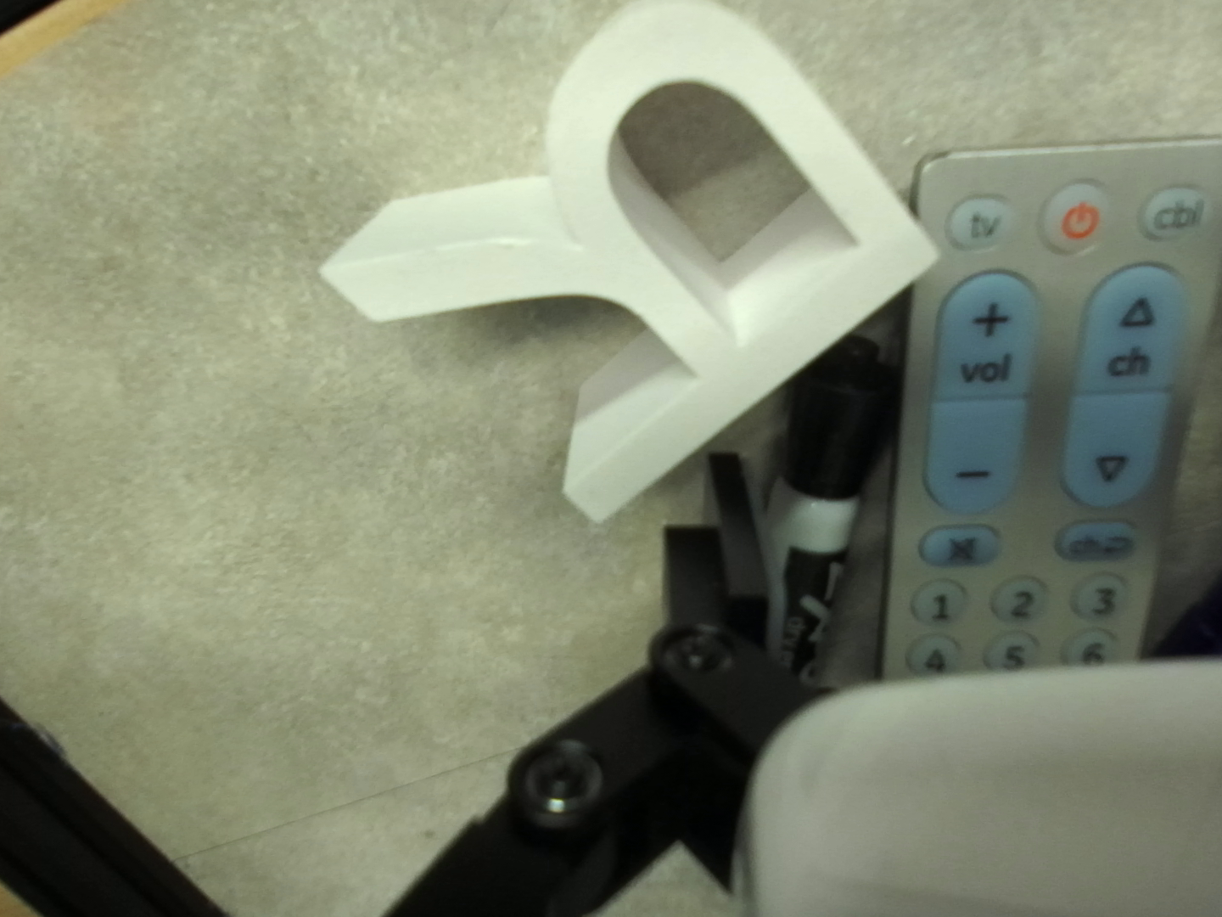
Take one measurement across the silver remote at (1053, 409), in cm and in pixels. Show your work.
Physical size: about 4.8 cm
Edges: (903, 398), (1190, 419)
Size in pixels = sqrt((1190 - 903)^2 + (419 - 398)^2) = 288 px
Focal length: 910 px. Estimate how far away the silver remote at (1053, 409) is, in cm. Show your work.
Distance from the camera = focal length * physical size / size in pixels = 910 * 4.8 / 288 = 15.2 cm
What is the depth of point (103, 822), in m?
0.229
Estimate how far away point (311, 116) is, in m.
0.151
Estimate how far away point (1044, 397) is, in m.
0.149
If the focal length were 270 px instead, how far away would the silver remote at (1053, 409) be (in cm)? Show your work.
Distance from the camera = focal length * physical size / size in pixels = 270 * 4.8 / 288 = 4.5 cm
